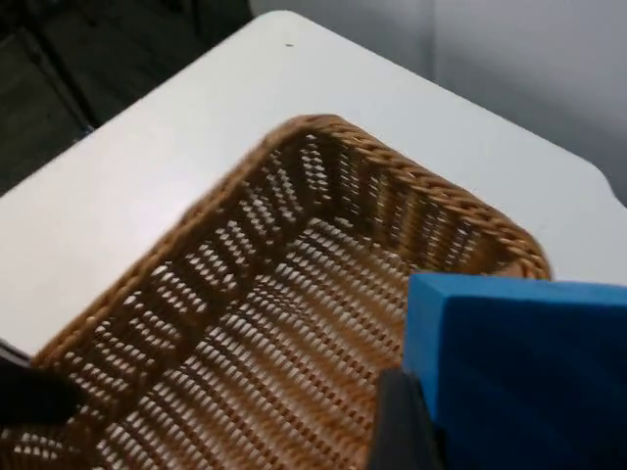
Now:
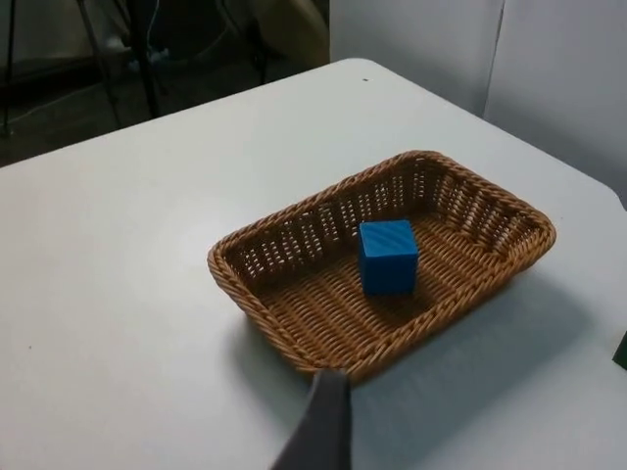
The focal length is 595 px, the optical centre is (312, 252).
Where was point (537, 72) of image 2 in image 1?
[491, 20]
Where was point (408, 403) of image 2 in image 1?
out of view
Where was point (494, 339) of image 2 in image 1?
hidden
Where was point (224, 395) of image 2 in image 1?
out of view
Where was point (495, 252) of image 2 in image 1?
hidden
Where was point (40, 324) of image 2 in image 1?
out of view
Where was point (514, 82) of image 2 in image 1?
[466, 31]
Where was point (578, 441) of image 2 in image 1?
out of view
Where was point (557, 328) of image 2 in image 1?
hidden
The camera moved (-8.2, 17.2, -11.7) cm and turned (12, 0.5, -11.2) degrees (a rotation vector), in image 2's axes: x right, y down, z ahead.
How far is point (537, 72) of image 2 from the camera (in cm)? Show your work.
Match in image 1: (491, 20)
Lens distortion: small
Corrected for the turn = (491, 20) rotated by (-12, -0.5, 11.2) degrees = (504, 190)
Parallax in y = 190 − 72 = 118 px
Pixels from centre = 190 − 252 = -62 px
Depth = (focal length × move down − pixels from centre × move ahead) / parallax = (595 × 17.2 − (-62) × (-11.7)) / 118 = (10234 − 725.4) / 118 = 9508.6 / 118 = 80.6 cm
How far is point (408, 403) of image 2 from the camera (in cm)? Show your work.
Match in image 1: out of view, so can't triangulate
Depth by eye ≈ 50.1 cm
